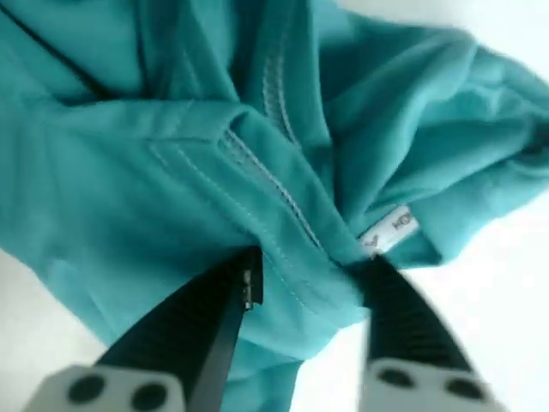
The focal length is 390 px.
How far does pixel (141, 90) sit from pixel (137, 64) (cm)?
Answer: 0.8
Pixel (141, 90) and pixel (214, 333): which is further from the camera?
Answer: pixel (141, 90)
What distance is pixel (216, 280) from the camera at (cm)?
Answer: 11.5
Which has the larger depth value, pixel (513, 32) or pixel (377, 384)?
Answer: pixel (513, 32)
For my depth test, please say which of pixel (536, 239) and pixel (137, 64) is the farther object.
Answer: pixel (536, 239)
